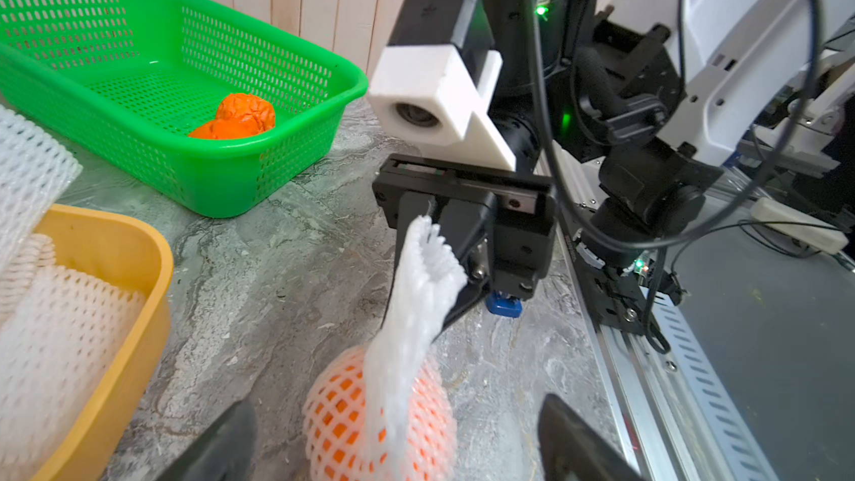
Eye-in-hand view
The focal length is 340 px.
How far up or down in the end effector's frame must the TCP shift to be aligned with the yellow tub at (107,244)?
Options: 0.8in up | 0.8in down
0.8in down
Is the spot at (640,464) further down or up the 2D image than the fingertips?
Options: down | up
down
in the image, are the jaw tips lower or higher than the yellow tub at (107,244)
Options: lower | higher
lower
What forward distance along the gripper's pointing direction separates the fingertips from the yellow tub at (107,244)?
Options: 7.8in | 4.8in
4.8in
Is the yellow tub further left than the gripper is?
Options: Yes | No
Yes
